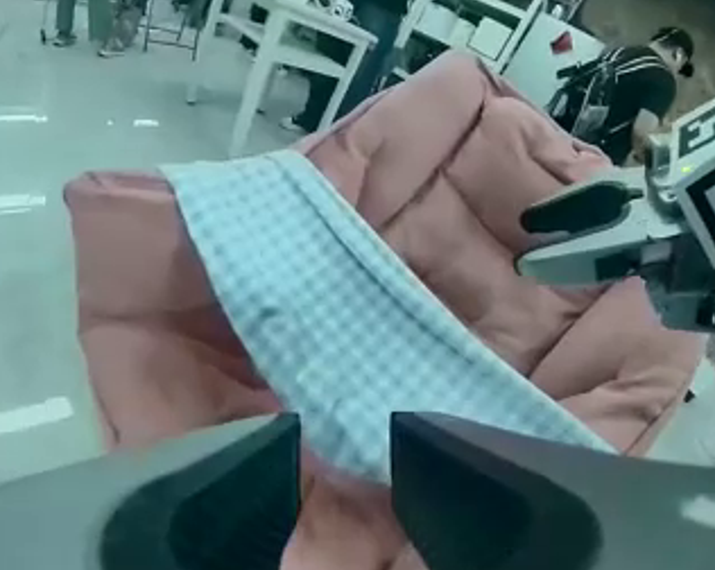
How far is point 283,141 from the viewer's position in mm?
2009

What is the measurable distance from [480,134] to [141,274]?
576mm

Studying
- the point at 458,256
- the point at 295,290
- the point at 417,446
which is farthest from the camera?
the point at 458,256

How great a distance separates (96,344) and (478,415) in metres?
0.42

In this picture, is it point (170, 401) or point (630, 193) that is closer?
point (630, 193)

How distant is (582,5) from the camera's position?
200.6cm

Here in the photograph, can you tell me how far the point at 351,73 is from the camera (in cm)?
154.8

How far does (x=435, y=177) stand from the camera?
59.1cm

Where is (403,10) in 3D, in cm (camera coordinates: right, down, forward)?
(26.9, -147.8, 150.3)

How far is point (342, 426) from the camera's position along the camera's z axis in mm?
290

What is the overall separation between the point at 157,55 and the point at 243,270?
3.04m

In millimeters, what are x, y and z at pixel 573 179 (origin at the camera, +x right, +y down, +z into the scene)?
(358, -165, 497)

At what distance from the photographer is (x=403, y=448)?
0.10 m

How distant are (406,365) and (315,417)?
0.346 feet

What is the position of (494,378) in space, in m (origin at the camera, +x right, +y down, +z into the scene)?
(0.145, 0.101, 0.350)

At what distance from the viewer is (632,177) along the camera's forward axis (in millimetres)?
228

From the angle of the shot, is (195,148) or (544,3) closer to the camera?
(195,148)

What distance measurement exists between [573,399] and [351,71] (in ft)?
5.62

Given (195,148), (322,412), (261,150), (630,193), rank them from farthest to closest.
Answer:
(261,150) → (195,148) → (322,412) → (630,193)

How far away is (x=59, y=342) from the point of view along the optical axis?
0.68m

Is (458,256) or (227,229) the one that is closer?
(227,229)

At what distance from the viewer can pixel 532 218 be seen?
27.7 cm

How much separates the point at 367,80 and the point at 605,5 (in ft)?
7.41
